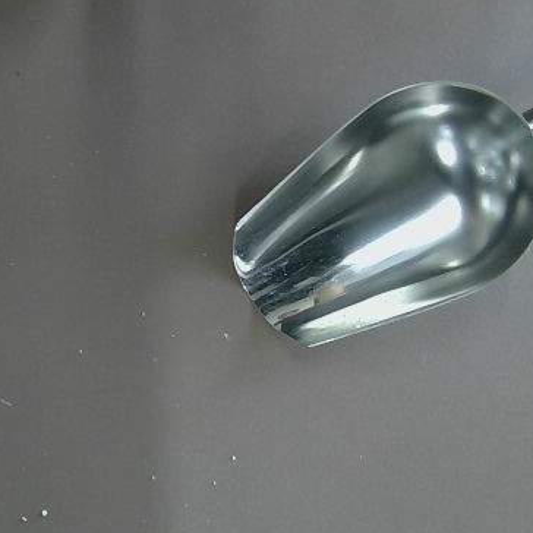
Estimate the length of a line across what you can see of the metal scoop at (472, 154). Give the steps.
Actual span ≈ 8.5 cm
Edge pixels: (419, 84), (532, 235)
Span in the image = √((532 − 419)² + (235 − 84)²) = 189 px
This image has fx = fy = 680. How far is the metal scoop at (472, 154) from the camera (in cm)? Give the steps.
Distance from the camera = focal length × actual span ÷ span in the image = 680 × 8.5 ÷ 189 = 30.6 cm
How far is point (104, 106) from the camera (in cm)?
34.7
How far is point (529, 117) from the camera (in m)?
0.31
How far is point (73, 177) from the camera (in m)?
0.35
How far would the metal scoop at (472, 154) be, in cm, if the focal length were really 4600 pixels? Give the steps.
Distance from the camera = focal length × actual span ÷ span in the image = 4600 × 8.5 ÷ 189 = 206.9 cm
